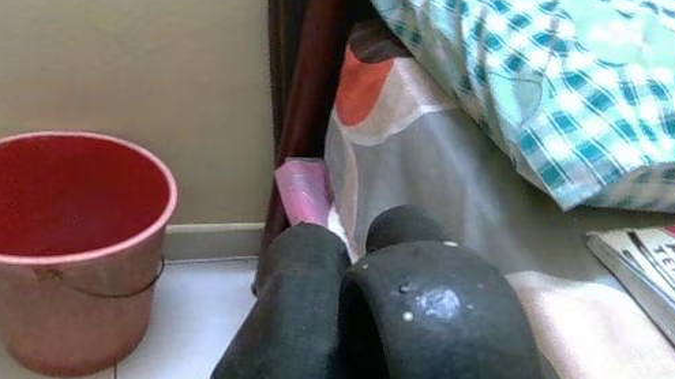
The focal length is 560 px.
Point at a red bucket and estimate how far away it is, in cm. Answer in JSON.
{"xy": [49, 220], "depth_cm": 85.4}
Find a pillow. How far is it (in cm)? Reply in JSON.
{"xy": [602, 56], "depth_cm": 38.2}
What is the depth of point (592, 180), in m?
0.337
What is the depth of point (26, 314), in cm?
71.2
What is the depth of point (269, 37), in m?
0.770
